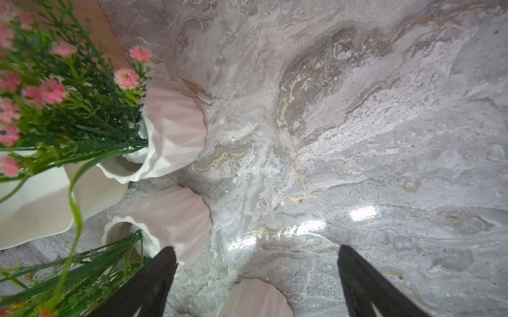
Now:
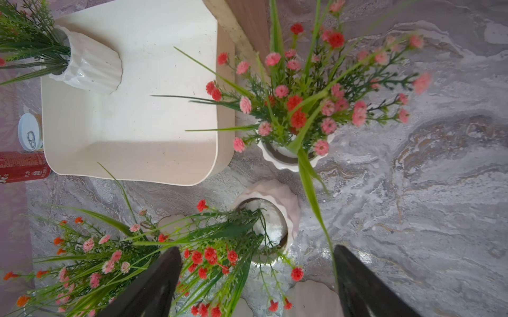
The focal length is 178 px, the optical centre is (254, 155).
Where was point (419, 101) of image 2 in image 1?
[275, 40]
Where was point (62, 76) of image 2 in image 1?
out of view
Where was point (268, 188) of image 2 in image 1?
[140, 204]
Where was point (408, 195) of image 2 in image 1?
[302, 154]
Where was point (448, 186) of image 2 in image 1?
[337, 128]
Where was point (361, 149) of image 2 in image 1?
[240, 121]
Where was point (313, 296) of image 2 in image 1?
[239, 299]
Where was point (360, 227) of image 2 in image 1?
[269, 206]
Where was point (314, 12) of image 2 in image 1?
out of view
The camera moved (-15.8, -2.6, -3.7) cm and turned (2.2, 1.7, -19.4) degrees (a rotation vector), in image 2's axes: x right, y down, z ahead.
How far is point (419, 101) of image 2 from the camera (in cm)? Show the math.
In image 1: (275, 40)
Lens distortion: small, but non-square pixels can throw off triangulation
Estimated depth ≈ 22.5 cm
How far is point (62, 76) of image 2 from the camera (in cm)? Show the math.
In image 1: out of view, so can't triangulate
Estimated depth ≈ 29.7 cm
